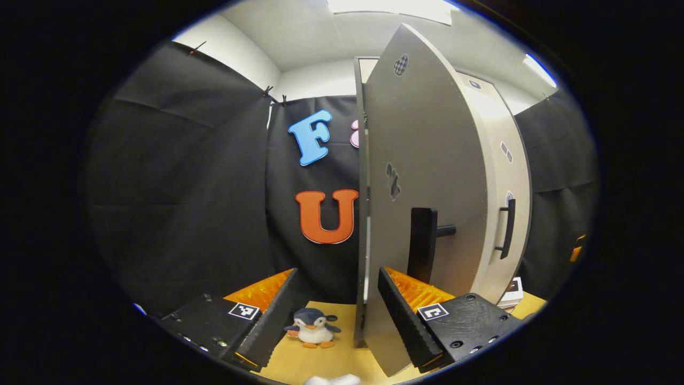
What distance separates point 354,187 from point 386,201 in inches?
25.47

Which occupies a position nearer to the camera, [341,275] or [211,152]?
[211,152]

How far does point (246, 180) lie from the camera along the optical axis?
28.93 inches

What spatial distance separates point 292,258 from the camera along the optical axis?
90.6cm

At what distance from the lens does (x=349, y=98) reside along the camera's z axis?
0.92 metres

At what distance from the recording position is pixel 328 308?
0.75 metres

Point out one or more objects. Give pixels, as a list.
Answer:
- toy penguin (312,327)

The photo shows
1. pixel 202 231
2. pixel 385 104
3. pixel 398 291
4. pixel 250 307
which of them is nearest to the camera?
pixel 250 307

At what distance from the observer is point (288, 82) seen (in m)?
1.39

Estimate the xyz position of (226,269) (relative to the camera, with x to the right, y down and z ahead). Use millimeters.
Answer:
(-503, 375, 563)

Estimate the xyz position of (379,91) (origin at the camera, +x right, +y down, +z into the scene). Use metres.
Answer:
(0.076, -0.230, 0.273)

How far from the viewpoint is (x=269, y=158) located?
0.91 m

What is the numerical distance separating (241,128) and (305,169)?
0.44 m

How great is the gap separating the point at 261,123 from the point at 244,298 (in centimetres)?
99.1

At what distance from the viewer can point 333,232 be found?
0.90 meters

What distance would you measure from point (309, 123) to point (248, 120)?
0.36 m

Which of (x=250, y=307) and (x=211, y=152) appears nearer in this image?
(x=250, y=307)

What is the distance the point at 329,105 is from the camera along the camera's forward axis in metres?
0.93
